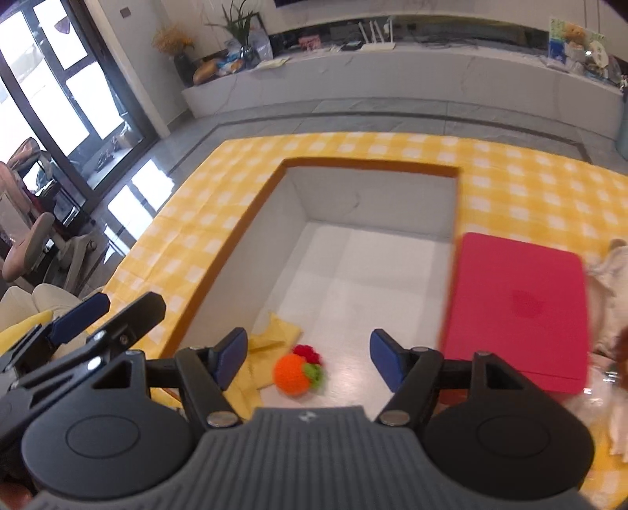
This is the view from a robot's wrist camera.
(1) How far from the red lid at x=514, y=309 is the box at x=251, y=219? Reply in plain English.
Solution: 26.6 cm or so.
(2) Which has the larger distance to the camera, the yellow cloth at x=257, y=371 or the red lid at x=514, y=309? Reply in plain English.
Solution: The yellow cloth is further away.
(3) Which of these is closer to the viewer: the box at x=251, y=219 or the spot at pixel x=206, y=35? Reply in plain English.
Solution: It looks like the box at x=251, y=219 is nearer.
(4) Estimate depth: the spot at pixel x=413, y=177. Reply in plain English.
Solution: That's 29.6 cm.
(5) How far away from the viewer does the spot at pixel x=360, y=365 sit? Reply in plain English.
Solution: It's about 29.3 cm away.
